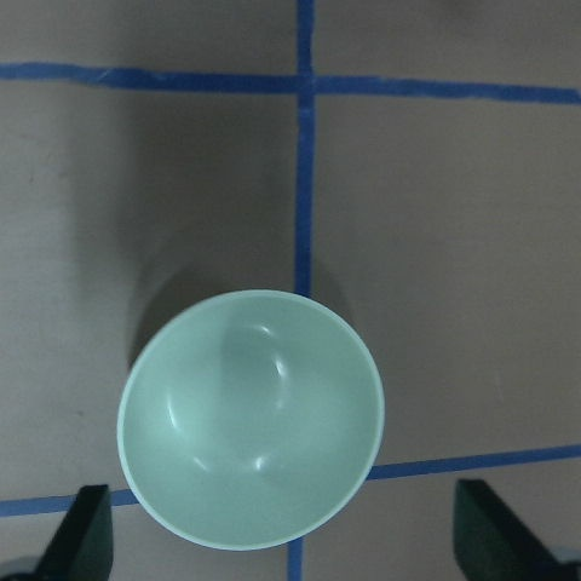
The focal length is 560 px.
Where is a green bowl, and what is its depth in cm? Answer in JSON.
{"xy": [249, 423], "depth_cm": 32.9}
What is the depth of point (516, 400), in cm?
37.5
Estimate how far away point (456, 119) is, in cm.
32.8
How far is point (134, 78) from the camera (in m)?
0.287
